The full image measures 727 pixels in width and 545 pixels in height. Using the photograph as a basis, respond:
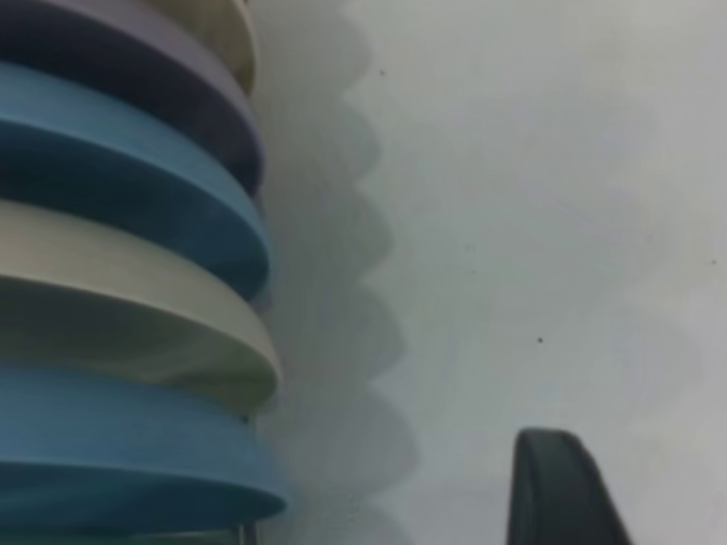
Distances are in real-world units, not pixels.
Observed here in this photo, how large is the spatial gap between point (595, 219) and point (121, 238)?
0.531 feet

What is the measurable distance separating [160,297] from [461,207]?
14.3 centimetres

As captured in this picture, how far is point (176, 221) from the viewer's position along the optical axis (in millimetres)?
255

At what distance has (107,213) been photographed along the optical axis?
0.804ft

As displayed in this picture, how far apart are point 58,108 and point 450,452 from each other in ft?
0.565

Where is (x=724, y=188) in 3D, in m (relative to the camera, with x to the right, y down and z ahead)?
(0.111, -0.026, 0.296)

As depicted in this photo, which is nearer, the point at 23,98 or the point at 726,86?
the point at 23,98

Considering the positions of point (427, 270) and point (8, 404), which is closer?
point (8, 404)

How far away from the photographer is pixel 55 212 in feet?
0.702

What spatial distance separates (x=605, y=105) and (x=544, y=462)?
22.8cm

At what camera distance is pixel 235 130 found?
0.921 feet

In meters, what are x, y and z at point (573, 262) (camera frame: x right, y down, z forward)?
(0.069, -0.003, 0.311)

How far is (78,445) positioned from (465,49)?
217 mm

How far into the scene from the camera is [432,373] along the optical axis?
1.057 ft

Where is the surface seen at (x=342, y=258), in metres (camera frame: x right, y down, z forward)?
(-0.008, -0.005, 0.348)

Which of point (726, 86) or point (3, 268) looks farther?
point (726, 86)

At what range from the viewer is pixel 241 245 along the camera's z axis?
10.83 inches

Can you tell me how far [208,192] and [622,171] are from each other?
0.141 metres

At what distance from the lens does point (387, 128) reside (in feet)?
1.157

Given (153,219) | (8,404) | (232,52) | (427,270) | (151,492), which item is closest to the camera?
(8,404)

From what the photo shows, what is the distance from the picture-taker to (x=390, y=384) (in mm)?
328

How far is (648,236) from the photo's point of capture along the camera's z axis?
0.992ft

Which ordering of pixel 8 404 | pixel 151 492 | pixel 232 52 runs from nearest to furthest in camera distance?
pixel 8 404, pixel 151 492, pixel 232 52
